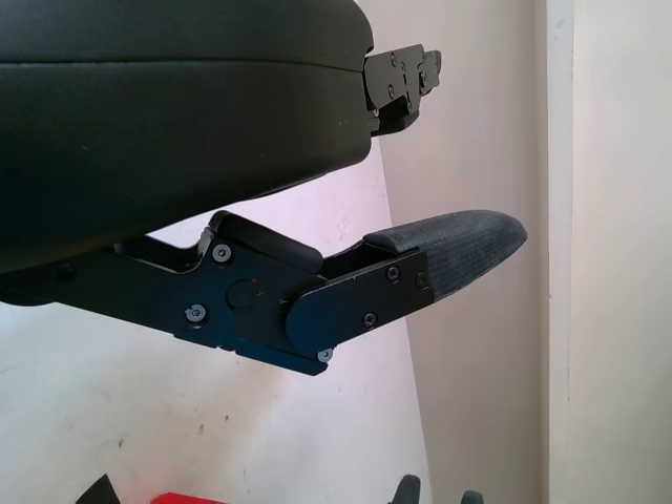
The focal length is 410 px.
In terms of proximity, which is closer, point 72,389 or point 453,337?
point 72,389

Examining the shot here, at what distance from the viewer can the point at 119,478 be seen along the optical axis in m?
0.198

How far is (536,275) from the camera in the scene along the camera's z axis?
0.665 m

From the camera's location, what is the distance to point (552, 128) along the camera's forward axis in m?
0.559

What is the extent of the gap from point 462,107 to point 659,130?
1.046 ft

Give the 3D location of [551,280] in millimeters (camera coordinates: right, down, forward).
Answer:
(345, 52, 652)

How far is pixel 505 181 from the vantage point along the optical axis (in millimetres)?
622

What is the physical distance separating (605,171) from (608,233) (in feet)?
0.366

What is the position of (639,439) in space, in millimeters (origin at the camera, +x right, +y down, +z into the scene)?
(651, 408, 871)

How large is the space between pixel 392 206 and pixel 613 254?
40.8 centimetres

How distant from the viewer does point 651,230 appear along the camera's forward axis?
68.9 cm

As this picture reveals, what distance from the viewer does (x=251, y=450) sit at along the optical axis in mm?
302

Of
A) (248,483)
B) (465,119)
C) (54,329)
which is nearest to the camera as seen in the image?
(54,329)

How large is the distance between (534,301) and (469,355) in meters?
0.154

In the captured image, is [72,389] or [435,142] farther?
[435,142]

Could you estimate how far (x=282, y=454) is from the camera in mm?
344

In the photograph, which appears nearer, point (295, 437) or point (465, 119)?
point (295, 437)

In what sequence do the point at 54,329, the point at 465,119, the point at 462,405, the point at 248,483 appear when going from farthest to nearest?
the point at 462,405
the point at 465,119
the point at 248,483
the point at 54,329

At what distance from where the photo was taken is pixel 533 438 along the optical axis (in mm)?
801

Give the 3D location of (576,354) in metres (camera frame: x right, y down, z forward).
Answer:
(0.485, 0.213, 0.819)

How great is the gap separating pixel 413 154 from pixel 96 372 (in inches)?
21.46

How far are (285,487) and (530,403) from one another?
0.595 meters

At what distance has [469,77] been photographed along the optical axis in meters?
0.577
